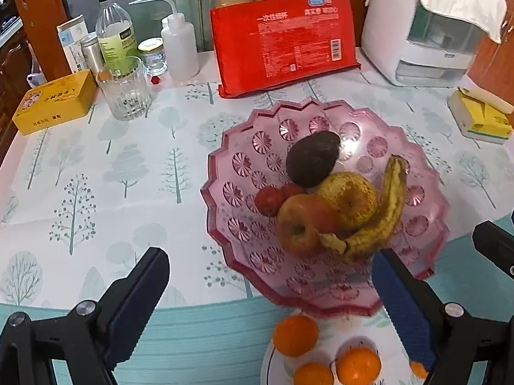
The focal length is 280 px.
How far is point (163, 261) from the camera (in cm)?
10.6
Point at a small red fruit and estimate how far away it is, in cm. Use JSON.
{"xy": [269, 199], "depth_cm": 29.3}
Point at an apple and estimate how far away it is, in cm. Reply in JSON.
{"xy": [304, 216], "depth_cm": 26.3}
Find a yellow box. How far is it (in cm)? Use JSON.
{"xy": [62, 100], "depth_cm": 39.4}
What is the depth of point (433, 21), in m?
0.385
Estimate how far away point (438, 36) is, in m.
0.413
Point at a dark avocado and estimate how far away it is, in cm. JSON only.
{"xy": [312, 158], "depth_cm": 30.4}
